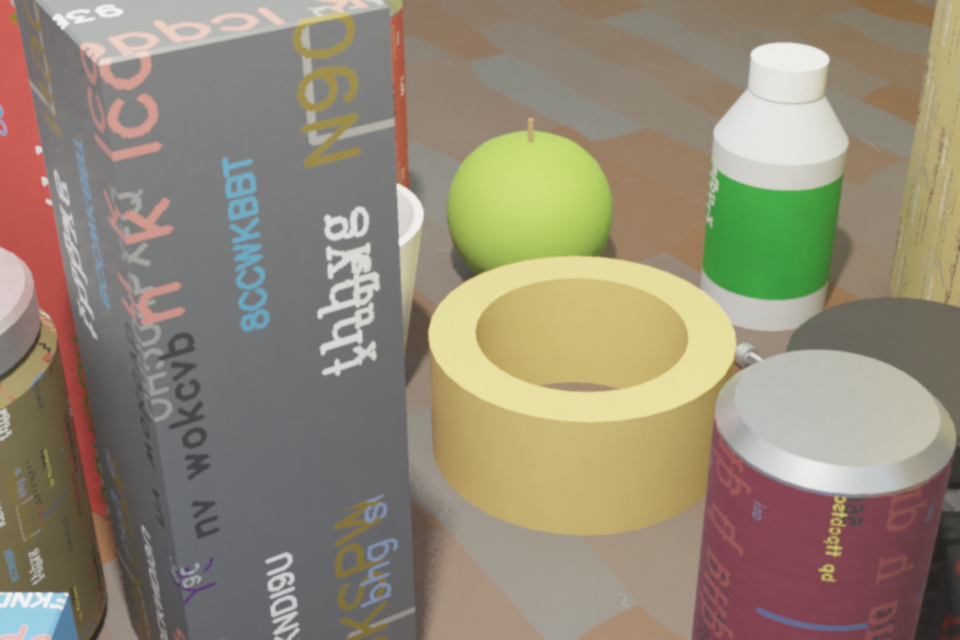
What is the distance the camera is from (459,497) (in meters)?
0.50

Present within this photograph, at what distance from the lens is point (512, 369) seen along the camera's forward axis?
21.42 inches

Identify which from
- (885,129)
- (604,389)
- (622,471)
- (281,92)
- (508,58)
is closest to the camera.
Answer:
(281,92)

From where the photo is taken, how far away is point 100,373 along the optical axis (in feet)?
1.21

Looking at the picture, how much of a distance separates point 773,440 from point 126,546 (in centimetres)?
20.2

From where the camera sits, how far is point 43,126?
1.132 ft

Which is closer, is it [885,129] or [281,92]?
[281,92]

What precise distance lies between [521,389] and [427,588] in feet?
0.24

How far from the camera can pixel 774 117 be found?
54.9 centimetres

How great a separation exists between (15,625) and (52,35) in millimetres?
138

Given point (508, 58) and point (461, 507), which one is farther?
point (508, 58)

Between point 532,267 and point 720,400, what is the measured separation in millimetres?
225

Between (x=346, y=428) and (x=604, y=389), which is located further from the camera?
(x=604, y=389)

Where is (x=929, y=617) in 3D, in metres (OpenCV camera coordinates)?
(0.119, 0.079, 0.372)

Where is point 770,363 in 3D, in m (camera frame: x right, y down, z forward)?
(0.068, 0.010, 0.328)

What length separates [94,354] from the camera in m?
0.37

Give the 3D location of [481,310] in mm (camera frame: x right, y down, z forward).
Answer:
(1, -3, 512)

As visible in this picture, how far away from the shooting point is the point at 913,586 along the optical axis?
1.037 feet

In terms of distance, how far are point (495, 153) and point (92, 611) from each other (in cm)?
25.7

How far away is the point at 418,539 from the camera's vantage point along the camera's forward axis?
47.8 cm

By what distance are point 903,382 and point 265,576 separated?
169mm

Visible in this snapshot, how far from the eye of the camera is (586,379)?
0.56 meters

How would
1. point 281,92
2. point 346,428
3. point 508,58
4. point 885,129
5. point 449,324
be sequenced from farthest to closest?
point 508,58
point 885,129
point 449,324
point 346,428
point 281,92
